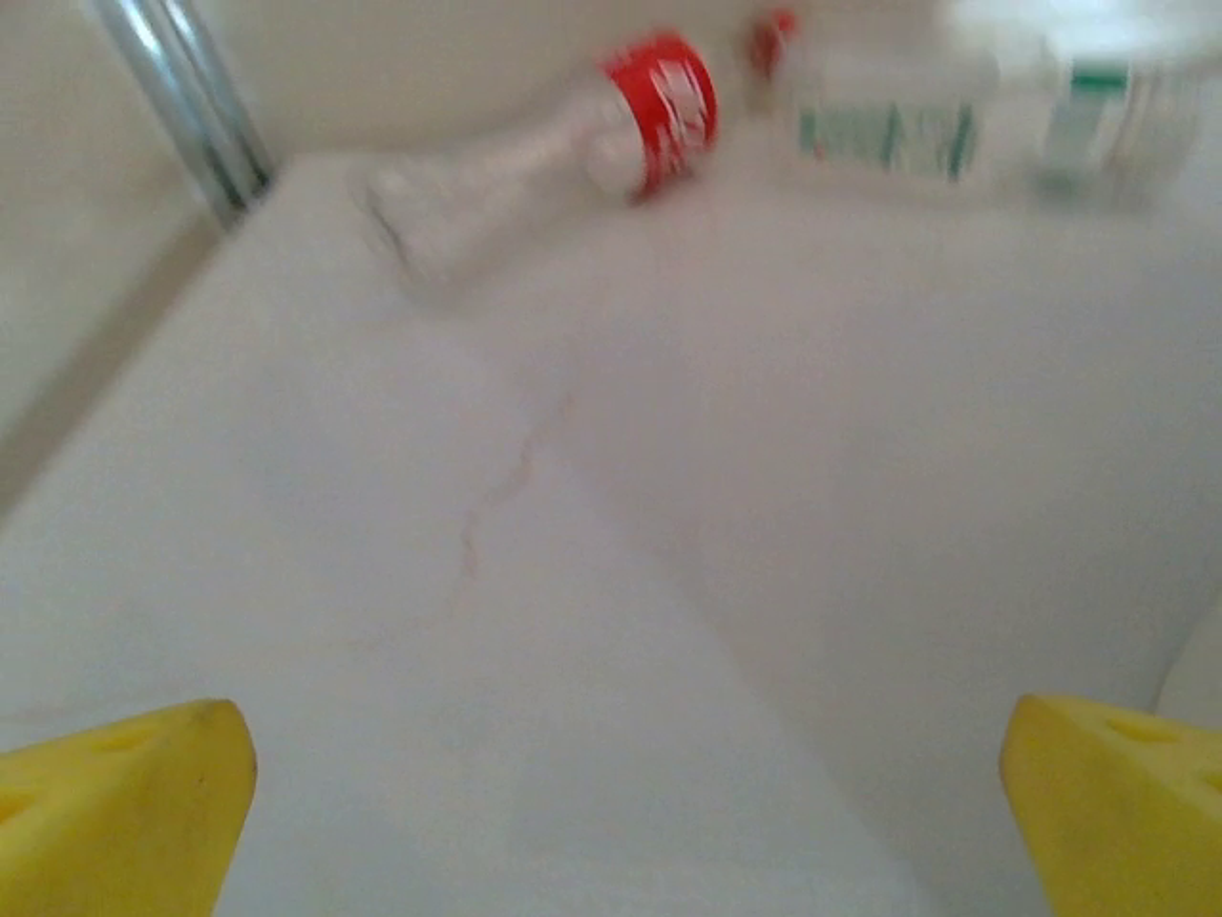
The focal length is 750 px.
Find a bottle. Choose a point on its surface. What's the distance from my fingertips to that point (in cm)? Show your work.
Where the fingertips would meet: at (624, 737), depth ≈ 9.4 cm
Bottle: at (631, 123), depth ≈ 32.4 cm
Ahead = object depth - fingertip depth = 32.4 - 9.4 = 23.0 cm
Right of the fingertips ≈ 0.7 cm
Down from the fingertips ≈ -18.0 cm
Total distance = sqrt(ahead^2 + right^2 + down^2) = sqrt(23.0^2 + 0.7^2 + (-18.0)^2) = 29.2 cm
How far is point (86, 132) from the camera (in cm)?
37.7
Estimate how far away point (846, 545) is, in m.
0.22
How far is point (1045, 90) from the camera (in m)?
0.29
